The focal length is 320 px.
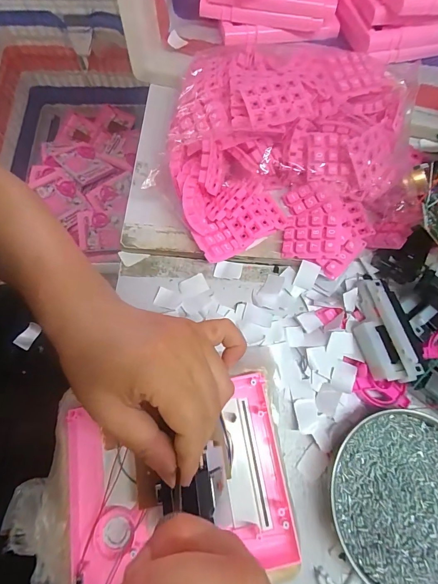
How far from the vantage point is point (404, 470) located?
0.309 m

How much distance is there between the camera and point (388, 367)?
30.1 cm

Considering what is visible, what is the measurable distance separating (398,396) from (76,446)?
287mm

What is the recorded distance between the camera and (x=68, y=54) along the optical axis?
3.119 ft

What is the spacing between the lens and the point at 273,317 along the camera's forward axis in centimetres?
34.0

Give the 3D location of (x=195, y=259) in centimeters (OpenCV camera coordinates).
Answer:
(-2.7, -3.8, 35.8)

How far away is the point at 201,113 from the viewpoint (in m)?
0.308

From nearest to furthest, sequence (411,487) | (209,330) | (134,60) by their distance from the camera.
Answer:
(209,330)
(411,487)
(134,60)

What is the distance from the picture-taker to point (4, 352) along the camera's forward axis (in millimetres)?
396

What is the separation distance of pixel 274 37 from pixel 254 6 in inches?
1.89

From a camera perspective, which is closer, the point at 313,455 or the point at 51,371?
the point at 313,455

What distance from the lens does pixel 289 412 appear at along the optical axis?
32.4 cm

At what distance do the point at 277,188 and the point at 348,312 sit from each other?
0.523 ft

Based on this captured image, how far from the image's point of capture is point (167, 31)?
40.7cm

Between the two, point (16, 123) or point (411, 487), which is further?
point (16, 123)

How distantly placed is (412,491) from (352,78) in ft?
1.288

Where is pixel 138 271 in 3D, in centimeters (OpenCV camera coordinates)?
(-8.8, -2.4, 35.2)

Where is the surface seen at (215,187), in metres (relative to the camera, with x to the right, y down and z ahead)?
(-0.003, -0.110, 0.328)

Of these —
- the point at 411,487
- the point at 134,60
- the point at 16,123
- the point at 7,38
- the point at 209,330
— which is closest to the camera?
the point at 209,330

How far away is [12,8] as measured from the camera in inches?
32.84

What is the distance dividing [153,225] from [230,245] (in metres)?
0.088

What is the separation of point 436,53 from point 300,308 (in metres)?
0.410

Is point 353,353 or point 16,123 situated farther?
point 16,123
